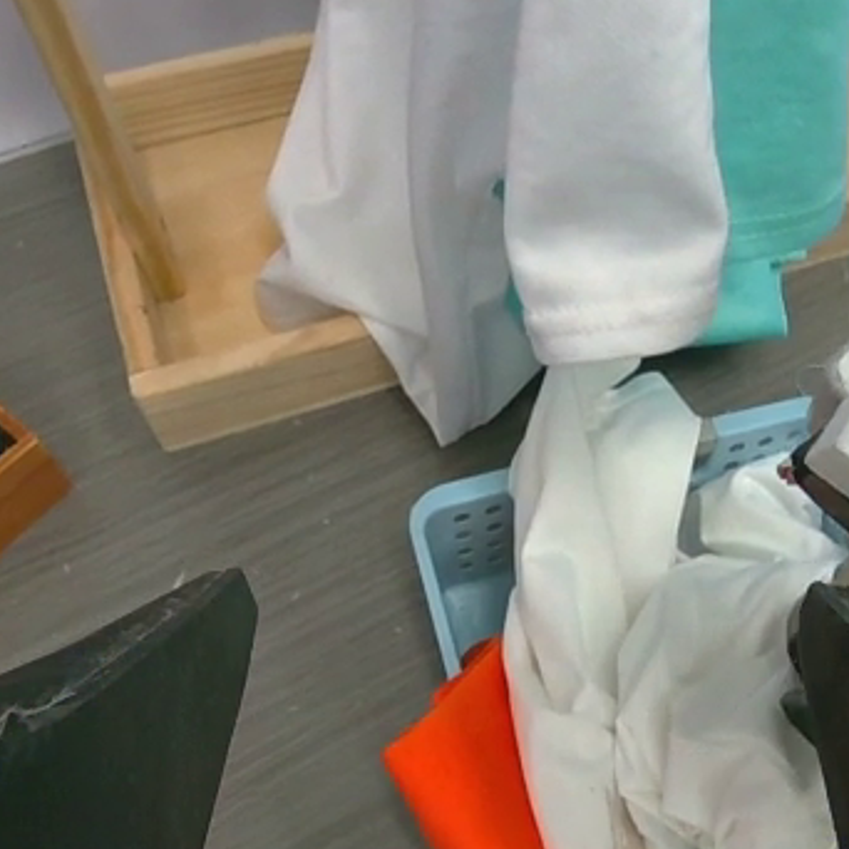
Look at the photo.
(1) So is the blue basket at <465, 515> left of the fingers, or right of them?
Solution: Left
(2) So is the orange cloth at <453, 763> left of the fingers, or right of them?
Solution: Left
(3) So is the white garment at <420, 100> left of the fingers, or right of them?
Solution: Left
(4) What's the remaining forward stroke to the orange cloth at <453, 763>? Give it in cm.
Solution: 5.9 cm
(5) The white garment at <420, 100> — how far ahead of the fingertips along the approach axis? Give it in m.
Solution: 0.218 m
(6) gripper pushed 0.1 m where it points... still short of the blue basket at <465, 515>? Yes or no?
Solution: Yes
